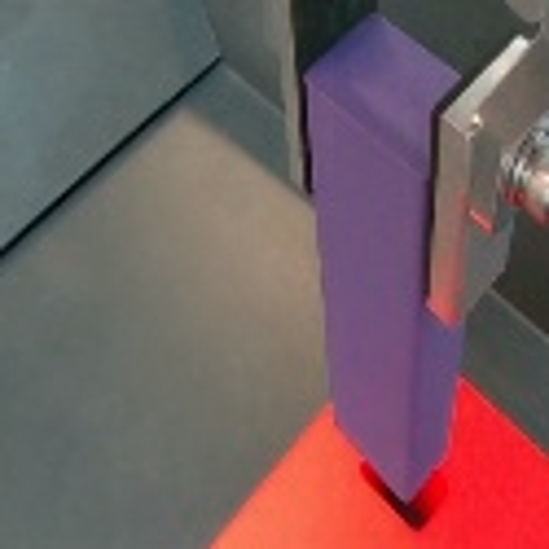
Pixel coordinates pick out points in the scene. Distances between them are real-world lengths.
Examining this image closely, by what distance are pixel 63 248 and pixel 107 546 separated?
0.162 metres

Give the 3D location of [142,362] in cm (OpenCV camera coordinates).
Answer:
(-7.5, 3.9, 40.7)

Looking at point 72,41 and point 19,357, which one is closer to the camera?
point 19,357

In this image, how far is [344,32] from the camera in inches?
5.38

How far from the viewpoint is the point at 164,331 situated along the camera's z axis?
415 millimetres

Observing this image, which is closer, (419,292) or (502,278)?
(419,292)

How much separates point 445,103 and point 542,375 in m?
0.291

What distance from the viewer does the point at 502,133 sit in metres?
0.105

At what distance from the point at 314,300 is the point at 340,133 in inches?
11.12

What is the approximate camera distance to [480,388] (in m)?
0.369

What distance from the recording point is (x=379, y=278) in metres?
0.144

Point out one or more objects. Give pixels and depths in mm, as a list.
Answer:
- block (379, 256): 140 mm

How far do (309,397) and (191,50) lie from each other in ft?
0.757

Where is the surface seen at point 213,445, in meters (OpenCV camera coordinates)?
(-0.033, 0.070, 0.375)

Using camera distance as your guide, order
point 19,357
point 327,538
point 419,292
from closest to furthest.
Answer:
1. point 419,292
2. point 327,538
3. point 19,357

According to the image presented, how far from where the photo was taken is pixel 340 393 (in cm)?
18.6

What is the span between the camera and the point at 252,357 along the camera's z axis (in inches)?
15.71

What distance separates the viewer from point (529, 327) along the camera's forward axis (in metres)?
0.385
